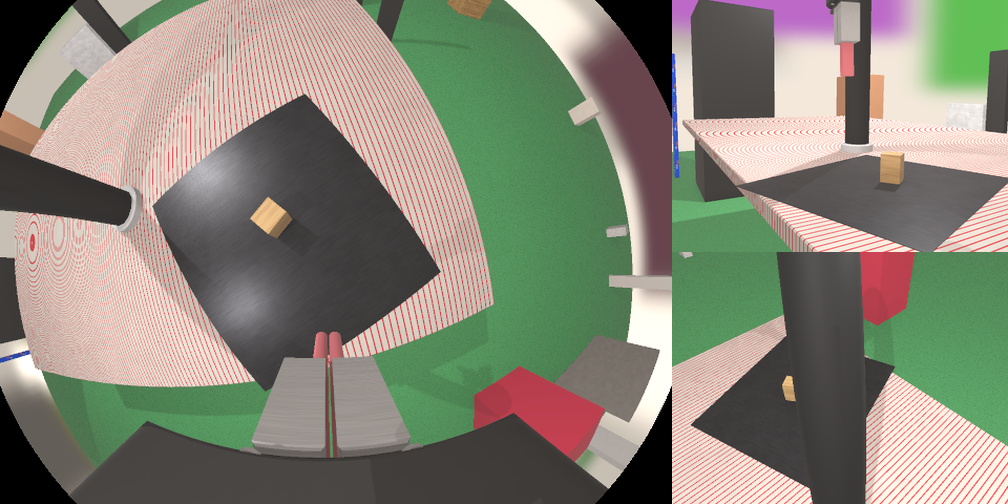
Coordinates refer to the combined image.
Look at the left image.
I want to know how far the block is from the camera.
A. 146 mm
B. 263 mm
Answer: B.
Work out how much the end effector should move sideways and vertically to point at the block.
A. 68 mm to the left / 101 mm up
B. 68 mm to the left / 101 mm down
C. 68 mm to the right / 101 mm up
D. 68 mm to the right / 101 mm down
Answer: A.
